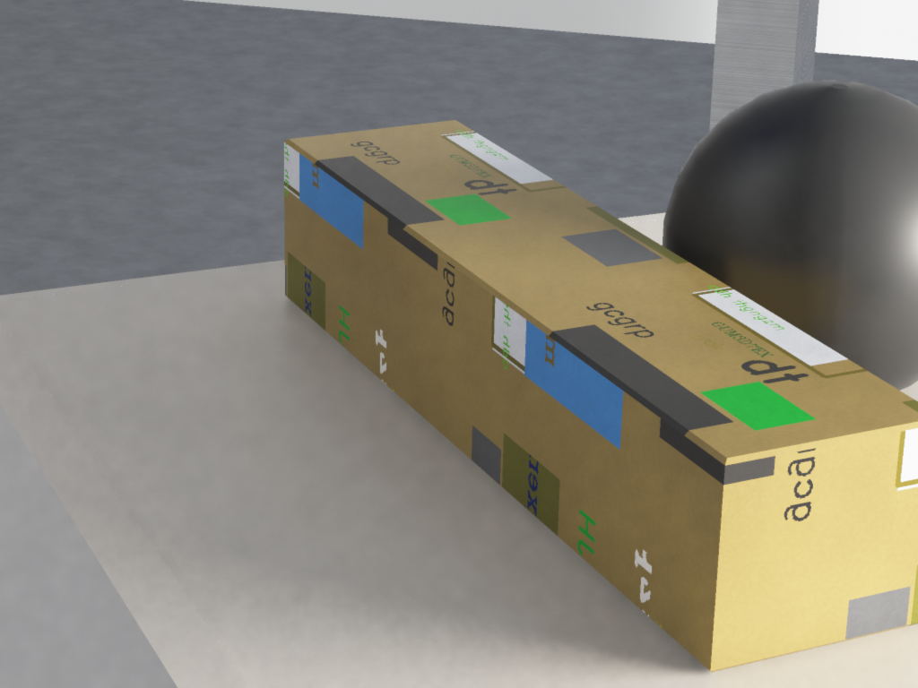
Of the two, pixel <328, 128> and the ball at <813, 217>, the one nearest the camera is the ball at <813, 217>.
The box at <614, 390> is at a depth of 38.8 cm.
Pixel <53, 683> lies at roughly 45.5 cm from the camera.
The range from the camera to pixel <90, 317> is 51.5 cm.
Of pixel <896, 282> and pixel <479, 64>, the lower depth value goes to pixel <896, 282>.
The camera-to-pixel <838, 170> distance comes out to 43.9 cm.
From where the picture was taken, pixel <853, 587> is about 37.9 cm away.
